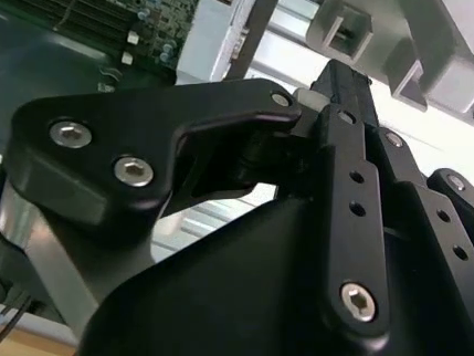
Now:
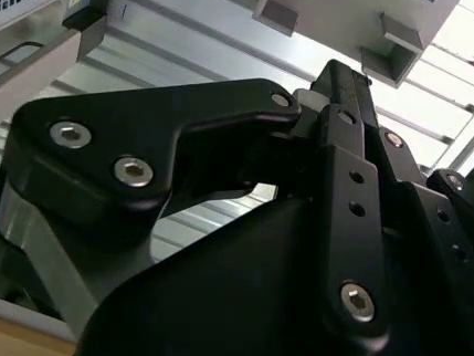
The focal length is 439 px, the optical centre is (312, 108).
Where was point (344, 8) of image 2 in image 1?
hidden
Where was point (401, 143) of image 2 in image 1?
on the gripper
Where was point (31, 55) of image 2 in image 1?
hidden
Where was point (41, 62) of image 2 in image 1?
hidden
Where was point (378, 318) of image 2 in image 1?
on the gripper
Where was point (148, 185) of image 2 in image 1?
on the gripper
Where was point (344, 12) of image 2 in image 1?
hidden
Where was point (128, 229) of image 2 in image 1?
on the gripper
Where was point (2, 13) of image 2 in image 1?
hidden
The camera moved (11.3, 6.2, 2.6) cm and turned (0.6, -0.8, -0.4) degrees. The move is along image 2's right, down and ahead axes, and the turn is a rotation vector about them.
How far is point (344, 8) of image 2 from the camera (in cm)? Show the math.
Match in image 1: hidden, so can't triangulate
Depth by eye ≈ 35.4 cm
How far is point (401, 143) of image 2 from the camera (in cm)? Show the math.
Match in image 1: it moves with the camera, so can't triangulate
Depth by eye ≈ 12.6 cm
